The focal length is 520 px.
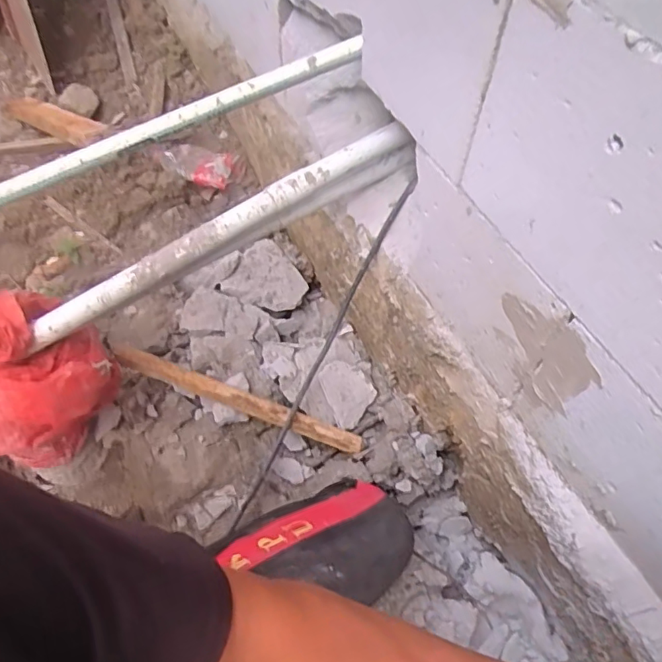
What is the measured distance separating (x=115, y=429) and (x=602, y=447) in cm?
65.8

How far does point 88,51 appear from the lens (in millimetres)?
1524

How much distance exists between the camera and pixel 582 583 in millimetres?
541

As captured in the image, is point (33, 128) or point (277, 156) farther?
point (33, 128)

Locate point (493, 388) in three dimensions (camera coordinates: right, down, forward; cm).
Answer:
(19.6, 7.0, 62.2)

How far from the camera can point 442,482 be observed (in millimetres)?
783

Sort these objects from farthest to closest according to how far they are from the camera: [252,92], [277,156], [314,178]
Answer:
[277,156] → [314,178] → [252,92]

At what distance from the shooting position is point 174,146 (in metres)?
1.19

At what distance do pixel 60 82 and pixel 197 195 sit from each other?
630 millimetres

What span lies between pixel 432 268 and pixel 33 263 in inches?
31.23

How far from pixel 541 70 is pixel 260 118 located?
695mm

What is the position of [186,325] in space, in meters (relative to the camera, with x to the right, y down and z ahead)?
(-0.244, -0.008, 0.888)

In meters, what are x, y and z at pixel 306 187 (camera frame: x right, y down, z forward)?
(-0.031, -0.186, 0.692)

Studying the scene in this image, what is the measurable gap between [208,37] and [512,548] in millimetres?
1102

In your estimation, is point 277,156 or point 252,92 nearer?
point 252,92

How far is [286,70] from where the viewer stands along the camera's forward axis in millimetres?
595

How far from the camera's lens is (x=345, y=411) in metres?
0.82

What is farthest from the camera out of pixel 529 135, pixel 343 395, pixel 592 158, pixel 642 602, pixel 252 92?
pixel 343 395

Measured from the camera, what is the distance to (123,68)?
4.470ft

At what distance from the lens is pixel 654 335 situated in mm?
375

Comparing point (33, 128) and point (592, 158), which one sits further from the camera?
point (33, 128)

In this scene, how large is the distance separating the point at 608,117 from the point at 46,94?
4.788 ft

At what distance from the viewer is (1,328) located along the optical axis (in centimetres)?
58.2
